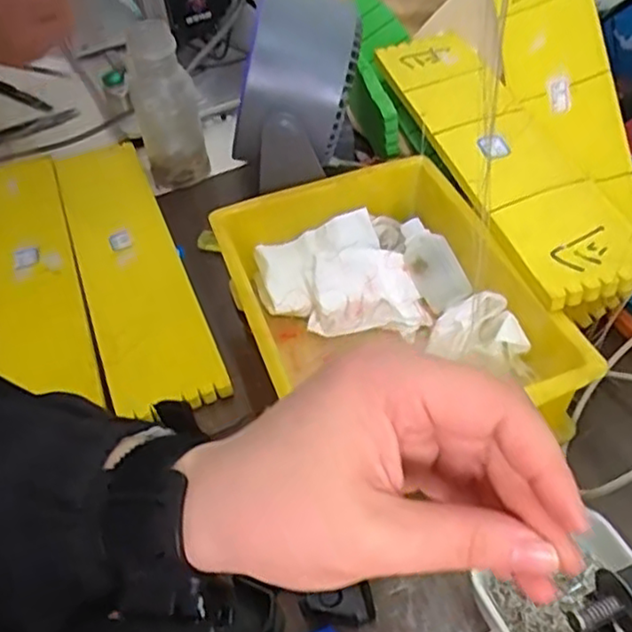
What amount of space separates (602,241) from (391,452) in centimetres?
28.4

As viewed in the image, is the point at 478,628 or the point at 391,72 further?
the point at 391,72

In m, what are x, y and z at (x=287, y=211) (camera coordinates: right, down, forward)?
(-0.023, -0.082, 0.528)

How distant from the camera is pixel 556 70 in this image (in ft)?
1.834

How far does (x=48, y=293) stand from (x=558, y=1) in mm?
512

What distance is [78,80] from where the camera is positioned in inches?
35.41

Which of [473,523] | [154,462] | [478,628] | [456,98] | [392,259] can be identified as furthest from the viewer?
[456,98]

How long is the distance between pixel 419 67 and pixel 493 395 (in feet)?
1.599

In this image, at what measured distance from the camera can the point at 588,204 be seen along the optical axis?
0.460 metres

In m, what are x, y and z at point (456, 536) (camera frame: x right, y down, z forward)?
(0.043, 0.068, 0.208)

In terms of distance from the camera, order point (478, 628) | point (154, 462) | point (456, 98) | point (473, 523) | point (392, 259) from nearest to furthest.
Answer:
point (473, 523), point (154, 462), point (478, 628), point (392, 259), point (456, 98)

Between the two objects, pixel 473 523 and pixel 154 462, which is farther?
pixel 154 462

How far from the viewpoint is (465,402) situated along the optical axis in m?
0.207

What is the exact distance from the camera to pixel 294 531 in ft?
0.709

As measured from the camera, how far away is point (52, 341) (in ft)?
2.002

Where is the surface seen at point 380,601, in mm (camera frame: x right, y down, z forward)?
(35, 156, 370)

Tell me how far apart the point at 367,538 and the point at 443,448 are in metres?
0.046

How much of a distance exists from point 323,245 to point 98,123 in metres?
0.348

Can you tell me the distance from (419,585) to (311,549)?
0.185 m

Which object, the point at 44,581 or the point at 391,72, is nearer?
the point at 44,581

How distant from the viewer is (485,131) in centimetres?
54.3

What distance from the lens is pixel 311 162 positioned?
0.568m

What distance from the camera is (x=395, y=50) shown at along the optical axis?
0.648 m
